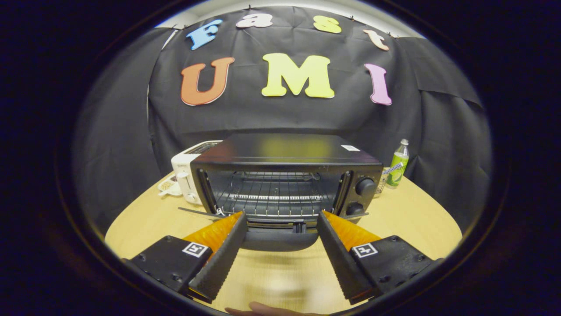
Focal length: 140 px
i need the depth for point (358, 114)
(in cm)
The camera is 62.4 centimetres from point (358, 114).
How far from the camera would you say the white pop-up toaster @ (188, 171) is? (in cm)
Around 28.7 centimetres.
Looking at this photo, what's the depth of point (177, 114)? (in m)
0.540 metres, roughly.
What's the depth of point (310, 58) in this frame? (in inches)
20.9 inches or so.
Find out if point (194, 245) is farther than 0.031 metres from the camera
Yes.
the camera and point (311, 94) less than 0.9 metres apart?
Yes.
